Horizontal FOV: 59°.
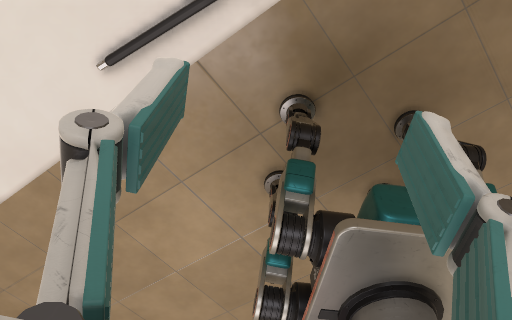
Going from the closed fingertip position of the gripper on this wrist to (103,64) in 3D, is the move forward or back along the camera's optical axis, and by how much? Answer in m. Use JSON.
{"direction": "forward", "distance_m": 0.176}

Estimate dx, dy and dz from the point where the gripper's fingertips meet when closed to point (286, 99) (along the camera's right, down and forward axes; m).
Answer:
(0.066, -0.149, 1.034)

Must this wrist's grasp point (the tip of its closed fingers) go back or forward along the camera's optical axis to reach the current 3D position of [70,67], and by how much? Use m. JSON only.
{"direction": "forward", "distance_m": 0.184}

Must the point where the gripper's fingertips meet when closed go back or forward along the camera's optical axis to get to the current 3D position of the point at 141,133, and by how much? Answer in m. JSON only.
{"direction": "back", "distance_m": 0.042}

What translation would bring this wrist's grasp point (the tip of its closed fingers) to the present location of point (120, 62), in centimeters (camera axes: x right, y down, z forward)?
(-12.0, -6.4, 18.2)

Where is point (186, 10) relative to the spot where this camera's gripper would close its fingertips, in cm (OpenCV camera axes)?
(-6.4, -9.4, 14.9)

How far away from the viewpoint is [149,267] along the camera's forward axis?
163.4cm

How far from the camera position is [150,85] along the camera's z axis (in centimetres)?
15.0

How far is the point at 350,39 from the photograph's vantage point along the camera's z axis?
1.120 meters

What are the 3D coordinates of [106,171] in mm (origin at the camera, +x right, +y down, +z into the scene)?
(-35, 3, 107)

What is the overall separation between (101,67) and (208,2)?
9.9 centimetres

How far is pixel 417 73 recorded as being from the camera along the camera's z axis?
117.3 centimetres

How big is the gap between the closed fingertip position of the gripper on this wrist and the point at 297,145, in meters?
0.772

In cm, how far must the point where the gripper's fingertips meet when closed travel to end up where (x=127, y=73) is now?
22.8

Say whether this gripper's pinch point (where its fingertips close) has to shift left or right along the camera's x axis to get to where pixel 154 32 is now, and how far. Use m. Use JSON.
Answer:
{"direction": "left", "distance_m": 0.089}

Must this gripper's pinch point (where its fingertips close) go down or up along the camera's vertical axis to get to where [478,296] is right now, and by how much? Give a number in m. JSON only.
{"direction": "down", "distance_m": 0.043}

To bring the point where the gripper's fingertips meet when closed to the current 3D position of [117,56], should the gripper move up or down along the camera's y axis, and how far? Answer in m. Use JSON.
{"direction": "up", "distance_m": 0.066}

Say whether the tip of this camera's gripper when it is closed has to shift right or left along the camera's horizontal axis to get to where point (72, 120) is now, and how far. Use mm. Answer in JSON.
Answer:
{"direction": "left", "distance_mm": 64}
